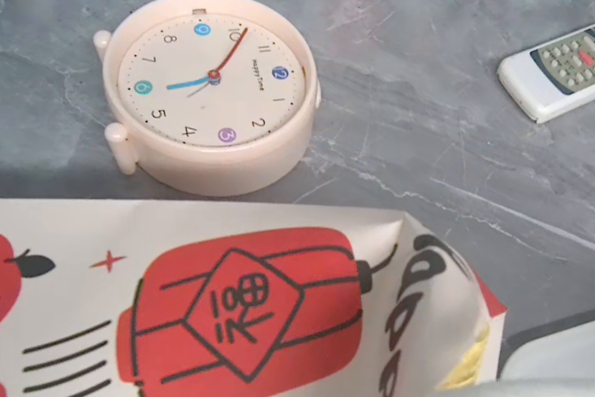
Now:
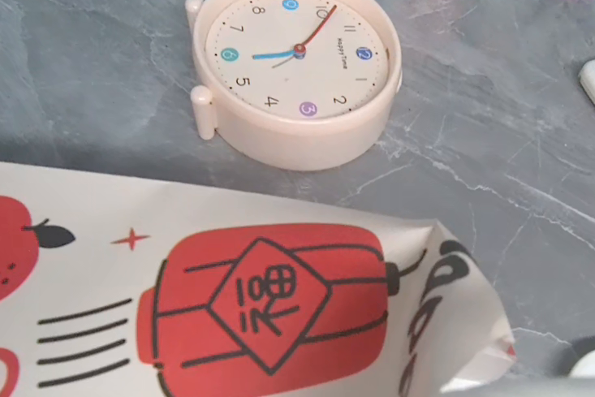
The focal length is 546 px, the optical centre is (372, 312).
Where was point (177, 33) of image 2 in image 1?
[91, 68]
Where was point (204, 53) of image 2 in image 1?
[117, 88]
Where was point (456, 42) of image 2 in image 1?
[375, 50]
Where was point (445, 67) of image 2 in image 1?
[365, 77]
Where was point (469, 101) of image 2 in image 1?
[392, 109]
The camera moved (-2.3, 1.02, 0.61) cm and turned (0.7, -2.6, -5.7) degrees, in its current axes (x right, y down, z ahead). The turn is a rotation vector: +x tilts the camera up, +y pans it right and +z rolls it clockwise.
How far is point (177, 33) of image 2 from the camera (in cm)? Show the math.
In image 1: (91, 68)
Lens distortion: small, but non-square pixels can throw off triangulation
Depth ≈ 35.9 cm
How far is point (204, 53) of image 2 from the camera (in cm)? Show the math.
In image 1: (117, 88)
Lens distortion: small, but non-square pixels can throw off triangulation
Depth ≈ 31.1 cm
